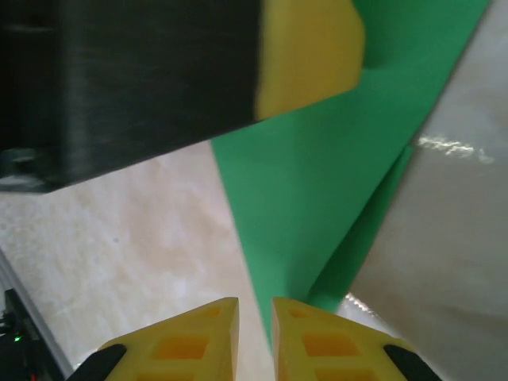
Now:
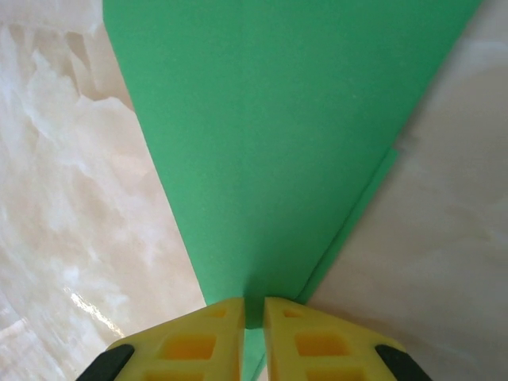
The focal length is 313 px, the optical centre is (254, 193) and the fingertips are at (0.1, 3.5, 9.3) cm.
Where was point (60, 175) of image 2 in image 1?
[175, 197]
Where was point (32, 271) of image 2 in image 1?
[147, 286]
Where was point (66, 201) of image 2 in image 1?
[178, 219]
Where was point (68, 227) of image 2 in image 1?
[179, 243]
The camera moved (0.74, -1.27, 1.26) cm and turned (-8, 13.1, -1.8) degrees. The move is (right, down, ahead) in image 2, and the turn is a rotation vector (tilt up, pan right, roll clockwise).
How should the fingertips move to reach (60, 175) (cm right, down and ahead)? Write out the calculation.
Same point in image 1: (175, 197)
Lens distortion: small
Without the rotation = (175, 197) rotated by (8, -13.1, 1.8) degrees = (92, 147)
Parallax in x = 92 − 60 = 32 px
Pixels from centre = 92 − 254 = -162 px
Depth = (focal length × move right − pixels from centre × move ahead) ÷ parallax = (313 × 0.74 − (-162) × 1.26) ÷ 32 = (231.62 − (-204.12)) ÷ 32 = 435.74 ÷ 32 = 13.6 cm
Right of the camera = (x − centre x) × depth ÷ focal length = (60 − 254) × 13.6 ÷ 313 = -8.4 cm
Down from the camera = (y − centre y) × depth ÷ focal length = (175 − 193) × 13.6 ÷ 313 = -0.8 cm
From the fingertips = (right, down, depth) − fingertips = (-8.4, -0.8, 13.6) − (0.1, 3.5, 9.3) = (-8.5, -4.3, 4.3) cm
If I closed now, would that point be between the fingertips? no
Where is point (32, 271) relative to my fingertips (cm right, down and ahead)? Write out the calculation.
Same point in image 1: (147, 286)
Lens distortion: small
Without the rotation = (147, 286) rotated by (8, -13.1, 1.8) degrees = (61, 243)
Parallax in x = 61 − 32 = 29 px
Pixels from centre = 61 − 254 = -193 px
Depth = (focal length × move right − pixels from centre × move ahead) ÷ parallax = (313 × 0.74 − (-193) × 1.26) ÷ 29 = (231.62 − (-243.18)) ÷ 29 = 474.8 ÷ 29 = 16.4 cm
Right of the camera ≈ -11.8 cm
Down from the camera ≈ 4.1 cm
From the fingertips = (right, down, depth) − fingertips = (-11.8, 4.1, 16.4) − (0.1, 3.5, 9.3) = (-11.9, 0.6, 7.1) cm
If I closed now, would that point be between the fingertips? no
